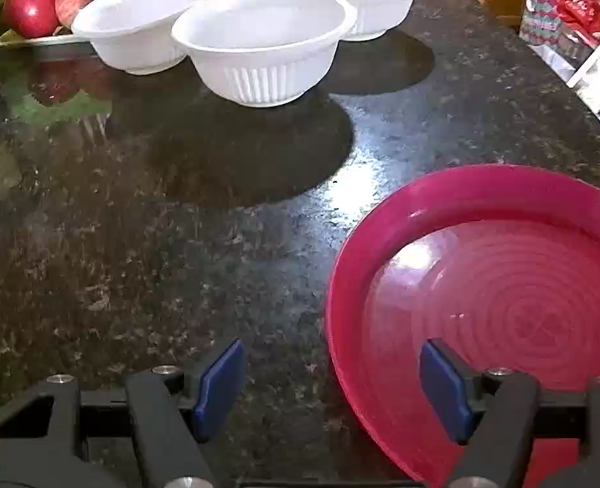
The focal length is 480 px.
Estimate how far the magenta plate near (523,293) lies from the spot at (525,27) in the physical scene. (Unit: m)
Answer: about 2.617 m
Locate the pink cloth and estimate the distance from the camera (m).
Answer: I can't tell, because I don't see any pink cloth.
